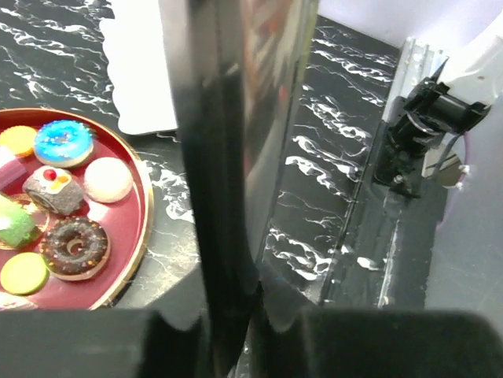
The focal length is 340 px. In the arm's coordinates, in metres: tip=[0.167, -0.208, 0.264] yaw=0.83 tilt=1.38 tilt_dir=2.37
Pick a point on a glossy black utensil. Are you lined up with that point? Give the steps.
Glossy black utensil: pixel (223, 157)
Spot straight below the gripper: (200, 319)
Error right in the picture ≈ -0.015 m (as if seen from straight overhead; perspective puts the point's pixel right of the landing spot)
Error up in the picture ≈ -0.023 m (as if seen from straight overhead; perspective puts the point's pixel above the landing spot)
Picture right, in the arm's axes = (cos(yaw), sin(yaw)) = (cos(0.83), sin(0.83)) = (0.675, 0.738)
Picture up, in the arm's axes = (-sin(yaw), cos(yaw)) = (-0.738, 0.675)
Move = error right * picture right + error up * picture up = -0.015 * (0.675, 0.738) + (-0.023) * (-0.738, 0.675) = (0.007, -0.027) m
Goal = tip + move = (0.167, -0.208) + (0.007, -0.027) = (0.174, -0.235) m
Distance to move = sqrt(0.007^2 + (-0.027)^2) = 0.028 m
Lined up (within 0.02 m)? 0.028 >= 0.02, so no
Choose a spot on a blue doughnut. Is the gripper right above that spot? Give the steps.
Blue doughnut: pixel (63, 142)
Spot straight below the gripper: (200, 319)
Error right in the picture ≈ -0.181 m
Error up in the picture ≈ 0.196 m
Picture right, in the arm's axes = (cos(yaw), sin(yaw)) = (cos(0.83), sin(0.83)) = (0.675, 0.738)
Picture up, in the arm's axes = (-sin(yaw), cos(yaw)) = (-0.738, 0.675)
Move = error right * picture right + error up * picture up = -0.181 * (0.675, 0.738) + 0.196 * (-0.738, 0.675) = (-0.267, -0.001) m
Goal = tip + move = (0.167, -0.208) + (-0.267, -0.001) = (-0.100, -0.209) m
Distance to move = sqrt((-0.267)^2 + (-0.001)^2) = 0.267 m
Lined up (within 0.02 m)? 0.267 >= 0.02, so no
